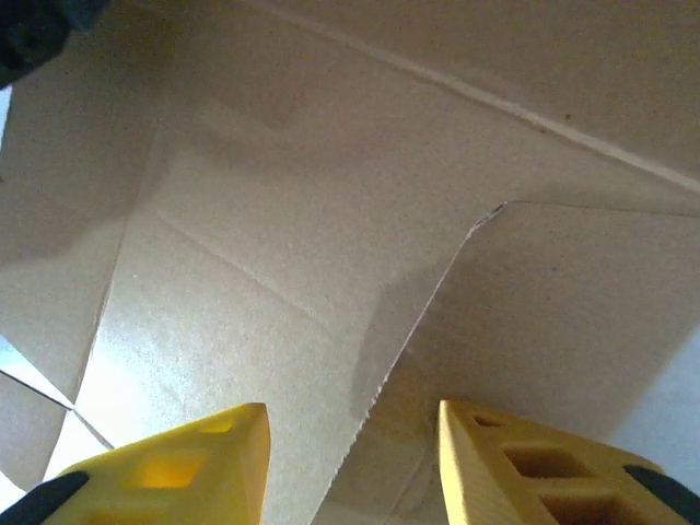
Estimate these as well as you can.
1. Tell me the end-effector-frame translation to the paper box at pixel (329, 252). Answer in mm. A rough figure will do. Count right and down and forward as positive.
-5, -31, 23
